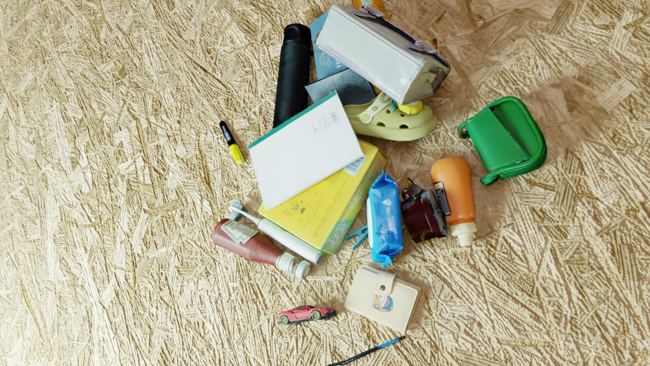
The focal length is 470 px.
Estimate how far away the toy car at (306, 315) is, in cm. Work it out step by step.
Opposite edges: (277, 318), (334, 310)
Physical size parallel to the image plane ≈ 10.3 cm
Size in the image = sqrt((334 - 277)^2 + (318 - 310)^2) = 58 px
Depth = focal length * physical size / size in the image = 470 * 10.3 / 58 = 83.5 cm
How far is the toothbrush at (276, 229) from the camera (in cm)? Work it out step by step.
Opposite edges: (230, 206), (322, 260)
Physical size parallel to the image plane ≈ 20.6 cm
Size in the image = sqrt((322 - 230)^2 + (260 - 206)^2) = 107 px
Depth = focal length * physical size / size in the image = 470 * 20.6 / 107 = 90.5 cm
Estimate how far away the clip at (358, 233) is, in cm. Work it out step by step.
Opposite edges: (345, 239), (366, 224)
Physical size parallel to the image plane ≈ 4.8 cm
Size in the image = sqrt((366 - 345)^2 + (239 - 224)^2) = 26 px
Depth = focal length * physical size / size in the image = 470 * 4.8 / 26 = 86.8 cm
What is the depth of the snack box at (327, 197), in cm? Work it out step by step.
Opposite edges: (359, 140), (300, 239)
Physical size parallel to the image plane ≈ 21.6 cm
Size in the image = sqrt((359 - 300)^2 + (239 - 140)^2) = 115 px
Depth = focal length * physical size / size in the image = 470 * 21.6 / 115 = 88.3 cm
